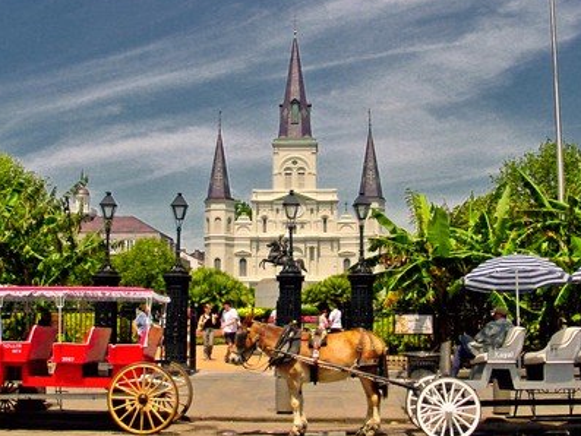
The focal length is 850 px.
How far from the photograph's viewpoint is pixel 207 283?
231 feet

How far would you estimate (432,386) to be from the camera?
36.7ft

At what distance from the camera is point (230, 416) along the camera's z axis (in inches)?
559

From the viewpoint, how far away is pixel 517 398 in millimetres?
11940

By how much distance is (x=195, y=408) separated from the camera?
15.0 m

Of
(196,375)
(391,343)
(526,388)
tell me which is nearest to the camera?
(526,388)

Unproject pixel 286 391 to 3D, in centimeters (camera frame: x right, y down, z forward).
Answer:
(-8, 295, 1454)

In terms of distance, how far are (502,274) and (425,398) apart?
173 inches

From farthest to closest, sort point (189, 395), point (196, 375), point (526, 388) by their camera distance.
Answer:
point (196, 375)
point (189, 395)
point (526, 388)

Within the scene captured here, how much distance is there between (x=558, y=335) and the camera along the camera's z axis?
11.8 metres

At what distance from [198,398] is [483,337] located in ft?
21.7

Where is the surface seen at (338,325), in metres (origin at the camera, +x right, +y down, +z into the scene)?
(1.52, 3.39, 26.87)

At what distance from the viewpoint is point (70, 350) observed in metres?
12.3

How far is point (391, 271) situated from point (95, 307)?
7.83 meters

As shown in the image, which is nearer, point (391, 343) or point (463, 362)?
point (463, 362)

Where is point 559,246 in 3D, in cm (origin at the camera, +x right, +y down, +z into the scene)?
(698, 74, 2212)

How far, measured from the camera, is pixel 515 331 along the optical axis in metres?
11.6

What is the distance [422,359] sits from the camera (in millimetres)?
14374

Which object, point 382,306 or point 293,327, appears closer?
point 293,327

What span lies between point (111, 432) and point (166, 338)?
10602 mm

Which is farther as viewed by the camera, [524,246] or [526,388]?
[524,246]

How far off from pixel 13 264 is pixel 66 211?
563 centimetres

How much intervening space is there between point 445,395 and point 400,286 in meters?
11.0
